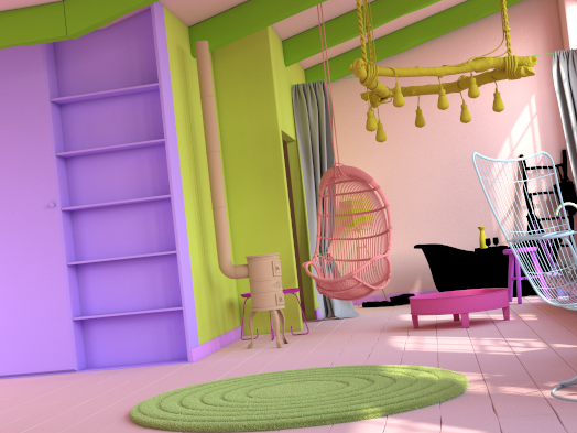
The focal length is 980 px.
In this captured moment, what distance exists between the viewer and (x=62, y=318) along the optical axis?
8.18 meters

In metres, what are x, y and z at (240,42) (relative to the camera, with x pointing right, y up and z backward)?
(-0.51, 1.83, -10.26)

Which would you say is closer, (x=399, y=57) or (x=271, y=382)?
(x=271, y=382)

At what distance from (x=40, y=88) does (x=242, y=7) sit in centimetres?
217

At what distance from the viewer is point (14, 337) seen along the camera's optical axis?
8.23 metres

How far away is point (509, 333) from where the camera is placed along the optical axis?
7913mm

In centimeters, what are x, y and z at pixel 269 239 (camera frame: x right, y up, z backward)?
(-21, -24, -1018)

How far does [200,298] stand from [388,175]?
527 cm

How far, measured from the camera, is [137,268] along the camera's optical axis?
836cm

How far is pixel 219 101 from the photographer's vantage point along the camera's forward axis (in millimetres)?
10279

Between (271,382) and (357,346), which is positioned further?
(357,346)

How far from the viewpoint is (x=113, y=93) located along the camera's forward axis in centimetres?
824

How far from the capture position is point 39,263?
26.9ft

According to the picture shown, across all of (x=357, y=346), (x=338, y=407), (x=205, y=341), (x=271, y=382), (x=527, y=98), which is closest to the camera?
(x=338, y=407)

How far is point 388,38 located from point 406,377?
8.23m

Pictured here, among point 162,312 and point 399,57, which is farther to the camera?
point 399,57

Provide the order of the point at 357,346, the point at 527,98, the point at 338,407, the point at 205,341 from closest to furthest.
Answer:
the point at 338,407
the point at 357,346
the point at 205,341
the point at 527,98

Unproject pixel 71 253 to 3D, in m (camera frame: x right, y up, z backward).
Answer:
(-1.88, -0.32, -8.34)

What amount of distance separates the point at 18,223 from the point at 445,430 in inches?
199

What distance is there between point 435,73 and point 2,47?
11.9ft

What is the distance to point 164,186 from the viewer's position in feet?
27.3

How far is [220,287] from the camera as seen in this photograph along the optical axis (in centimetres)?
945

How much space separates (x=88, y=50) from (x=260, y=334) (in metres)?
3.50
